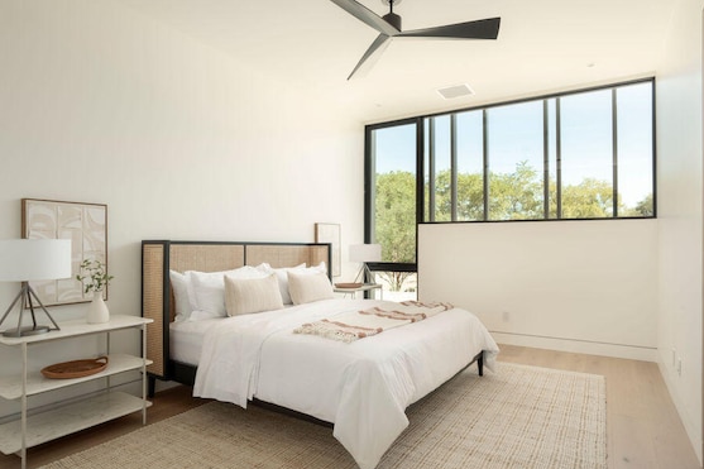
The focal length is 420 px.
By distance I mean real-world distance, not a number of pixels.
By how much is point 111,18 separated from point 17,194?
1518mm

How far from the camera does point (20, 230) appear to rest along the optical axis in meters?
2.76

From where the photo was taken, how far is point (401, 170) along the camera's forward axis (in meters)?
6.11

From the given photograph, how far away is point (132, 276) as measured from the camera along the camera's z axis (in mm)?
3393

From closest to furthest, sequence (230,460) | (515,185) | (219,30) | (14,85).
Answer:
(230,460), (14,85), (219,30), (515,185)

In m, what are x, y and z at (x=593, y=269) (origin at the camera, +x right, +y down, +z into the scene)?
(2.64, 0.39, 4.54)

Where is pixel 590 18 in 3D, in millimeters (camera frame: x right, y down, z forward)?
(1916, -1726, 3393)

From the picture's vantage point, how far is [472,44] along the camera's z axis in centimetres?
384

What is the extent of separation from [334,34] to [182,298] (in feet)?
8.45

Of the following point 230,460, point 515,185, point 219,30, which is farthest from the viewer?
point 515,185

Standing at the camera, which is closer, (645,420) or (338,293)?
(645,420)

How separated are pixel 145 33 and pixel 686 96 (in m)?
3.99

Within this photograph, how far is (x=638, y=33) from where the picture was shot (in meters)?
3.63

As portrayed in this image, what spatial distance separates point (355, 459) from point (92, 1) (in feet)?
11.8

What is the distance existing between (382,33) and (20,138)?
2.48 meters

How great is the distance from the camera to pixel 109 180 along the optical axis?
3.26 meters

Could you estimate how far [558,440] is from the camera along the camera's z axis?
8.27ft

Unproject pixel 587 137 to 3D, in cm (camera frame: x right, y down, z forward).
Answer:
(269, -111, 480)

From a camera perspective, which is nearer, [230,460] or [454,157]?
[230,460]

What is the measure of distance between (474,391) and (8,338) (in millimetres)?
3174

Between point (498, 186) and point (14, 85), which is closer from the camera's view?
point (14, 85)

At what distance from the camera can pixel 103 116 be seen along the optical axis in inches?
127

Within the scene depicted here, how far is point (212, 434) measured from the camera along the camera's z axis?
8.78ft
